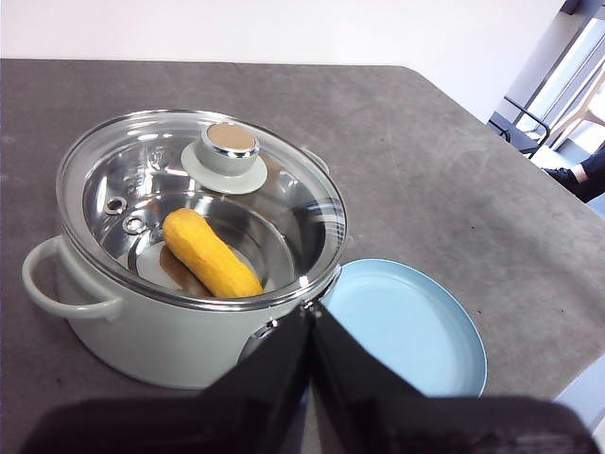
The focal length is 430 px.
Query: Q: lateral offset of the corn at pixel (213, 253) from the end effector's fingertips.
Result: For the corn at pixel (213, 253): 3.3 inches to the left.
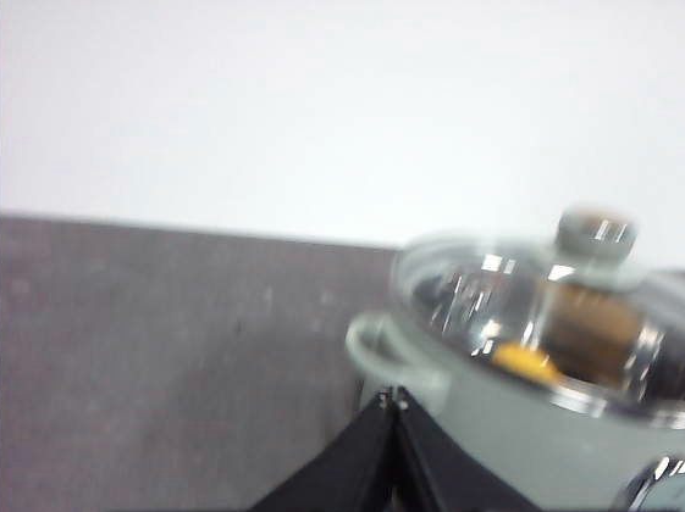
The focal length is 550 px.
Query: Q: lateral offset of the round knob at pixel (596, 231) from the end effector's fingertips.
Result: For the round knob at pixel (596, 231): 4.7 inches to the right.
